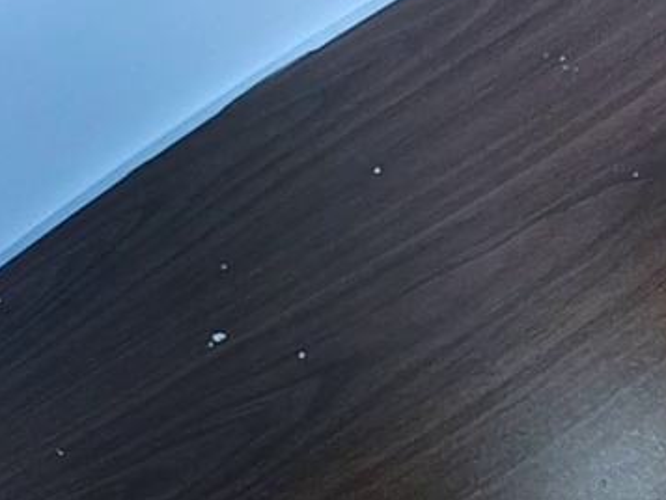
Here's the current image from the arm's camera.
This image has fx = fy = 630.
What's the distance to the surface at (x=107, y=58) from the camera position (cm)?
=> 42
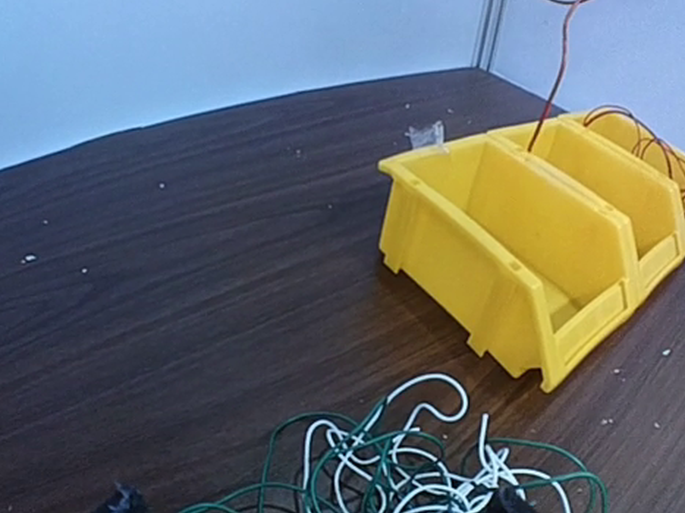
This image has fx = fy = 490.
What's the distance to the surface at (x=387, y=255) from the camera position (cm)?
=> 36
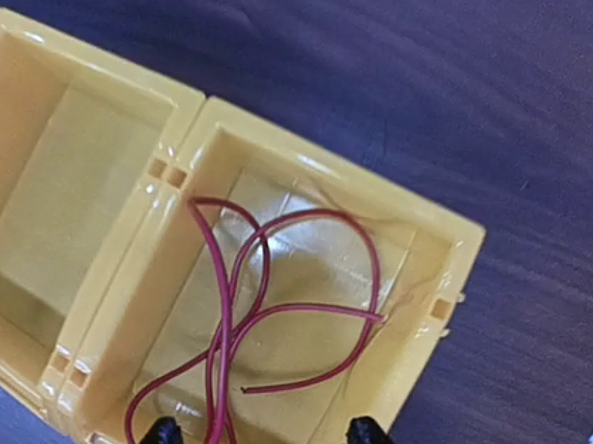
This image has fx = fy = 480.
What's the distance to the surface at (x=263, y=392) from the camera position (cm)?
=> 24
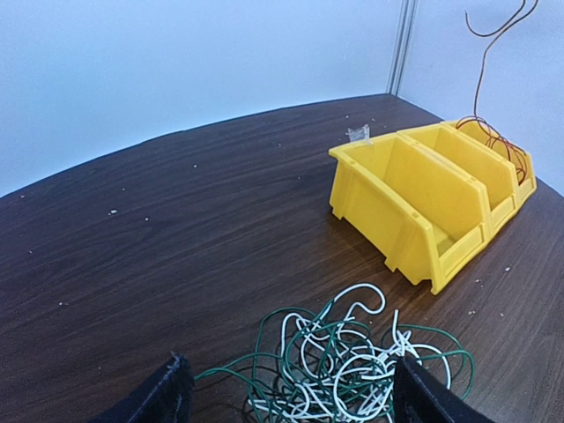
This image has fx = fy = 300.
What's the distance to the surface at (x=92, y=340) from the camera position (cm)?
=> 21
